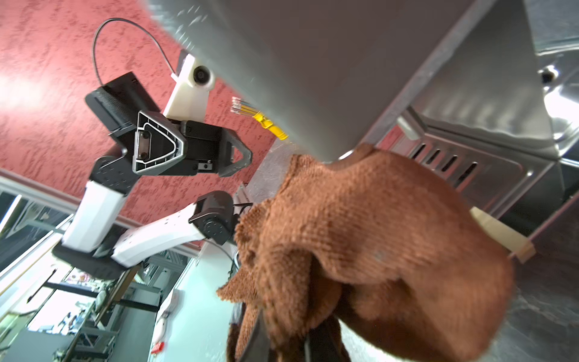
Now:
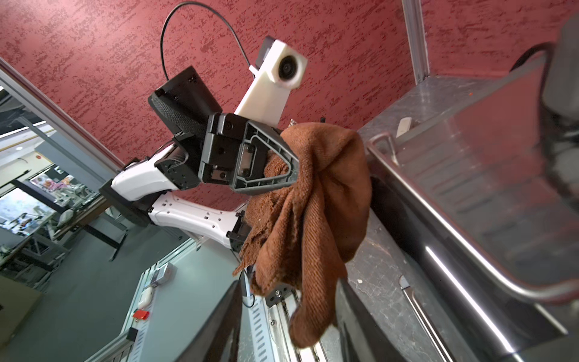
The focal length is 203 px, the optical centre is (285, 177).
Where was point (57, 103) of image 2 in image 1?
[9, 170]
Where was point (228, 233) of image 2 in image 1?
[190, 219]
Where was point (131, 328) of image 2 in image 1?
out of view
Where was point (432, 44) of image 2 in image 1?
out of view
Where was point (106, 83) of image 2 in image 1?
[48, 134]
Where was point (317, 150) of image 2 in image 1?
moved
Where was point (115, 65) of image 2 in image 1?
[49, 113]
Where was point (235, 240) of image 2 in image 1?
[196, 221]
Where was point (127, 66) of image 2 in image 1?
[61, 110]
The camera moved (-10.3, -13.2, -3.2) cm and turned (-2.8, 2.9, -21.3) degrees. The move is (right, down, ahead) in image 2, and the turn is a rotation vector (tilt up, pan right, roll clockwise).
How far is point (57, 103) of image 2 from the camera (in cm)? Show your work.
Match in image 1: (9, 170)
Lens distortion: small
Without the rotation = (9, 170) rotated by (2.8, -2.9, 21.3) degrees = (-1, 48)
Parallax in x = -1 − 57 = -58 px
Pixels from centre = -1 − 285 = -286 px
Depth = (focal length × move right − pixels from centre × move ahead) / parallax = (203 × (-10.3) − (-286) × (-3.2)) / (-58) = (-2090.9 − 915.2) / (-58) = -3006.1 / (-58) = 51.8 cm
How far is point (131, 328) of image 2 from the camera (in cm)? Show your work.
Match in image 1: out of view, so can't triangulate
Depth ≈ 59.8 cm
